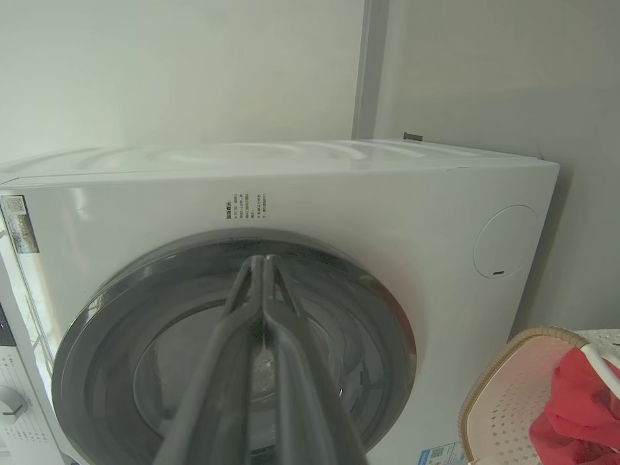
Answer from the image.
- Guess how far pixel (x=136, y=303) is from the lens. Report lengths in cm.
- 35.3 centimetres
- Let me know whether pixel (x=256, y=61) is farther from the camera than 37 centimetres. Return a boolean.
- True
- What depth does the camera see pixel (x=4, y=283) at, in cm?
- 36.2 centimetres
